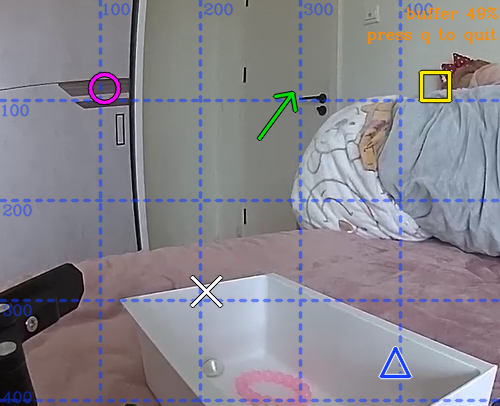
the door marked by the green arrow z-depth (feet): 7.5
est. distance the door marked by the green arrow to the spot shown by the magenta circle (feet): 3.4
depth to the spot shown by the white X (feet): 1.4
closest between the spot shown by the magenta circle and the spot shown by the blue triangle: spot shown by the blue triangle
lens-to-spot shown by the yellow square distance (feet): 5.0
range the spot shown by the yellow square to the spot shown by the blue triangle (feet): 4.9
